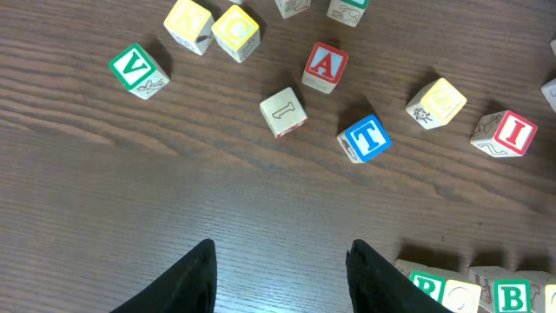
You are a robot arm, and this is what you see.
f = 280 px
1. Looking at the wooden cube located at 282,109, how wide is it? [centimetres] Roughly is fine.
3 cm
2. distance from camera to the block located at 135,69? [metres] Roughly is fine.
0.23 m
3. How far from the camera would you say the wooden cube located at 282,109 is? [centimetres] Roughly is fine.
23 cm
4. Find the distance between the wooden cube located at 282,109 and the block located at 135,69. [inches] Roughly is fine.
5 in
